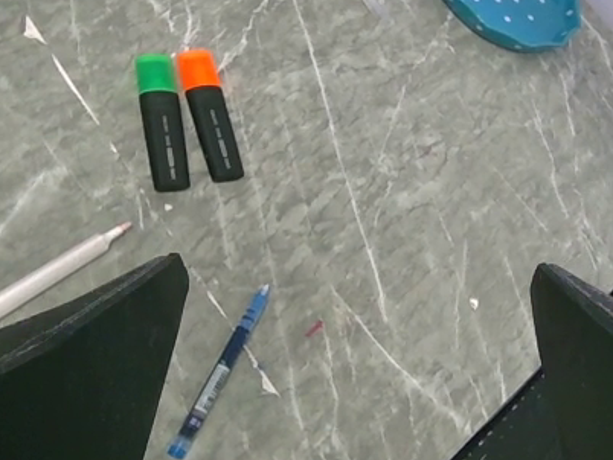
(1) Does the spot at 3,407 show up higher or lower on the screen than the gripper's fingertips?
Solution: lower
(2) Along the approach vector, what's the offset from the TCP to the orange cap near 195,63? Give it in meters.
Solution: 0.283 meters
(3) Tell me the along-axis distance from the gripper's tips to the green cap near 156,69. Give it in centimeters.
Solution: 26.5 centimeters
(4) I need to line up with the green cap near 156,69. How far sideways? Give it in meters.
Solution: 0.161 meters to the left
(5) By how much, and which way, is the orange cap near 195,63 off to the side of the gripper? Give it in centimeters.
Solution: 13.8 centimeters to the left
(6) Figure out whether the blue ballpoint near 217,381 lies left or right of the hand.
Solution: left
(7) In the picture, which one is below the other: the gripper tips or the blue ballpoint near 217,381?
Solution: the blue ballpoint near 217,381
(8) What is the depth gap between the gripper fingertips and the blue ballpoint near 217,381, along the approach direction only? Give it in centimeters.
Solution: 6.5 centimeters
